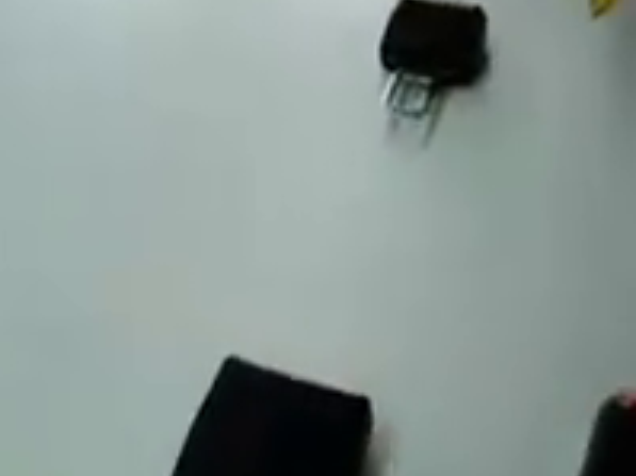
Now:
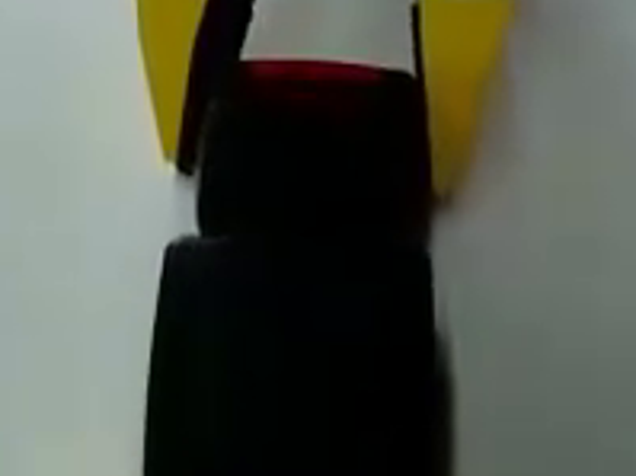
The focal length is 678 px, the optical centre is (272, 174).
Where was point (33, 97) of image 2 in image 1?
[180, 211]
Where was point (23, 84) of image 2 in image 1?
[175, 199]
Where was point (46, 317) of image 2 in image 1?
[154, 362]
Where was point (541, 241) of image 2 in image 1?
[492, 387]
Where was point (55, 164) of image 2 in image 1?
[184, 263]
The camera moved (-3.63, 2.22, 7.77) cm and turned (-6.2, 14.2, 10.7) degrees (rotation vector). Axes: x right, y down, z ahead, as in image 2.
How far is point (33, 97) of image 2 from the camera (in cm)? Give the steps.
Same point in image 1: (180, 211)
Lens distortion: too large to triangulate
Depth ~ 19.1 cm
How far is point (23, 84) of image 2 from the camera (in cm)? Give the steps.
Same point in image 1: (175, 199)
Lens distortion: too large to triangulate
Depth ~ 19.4 cm
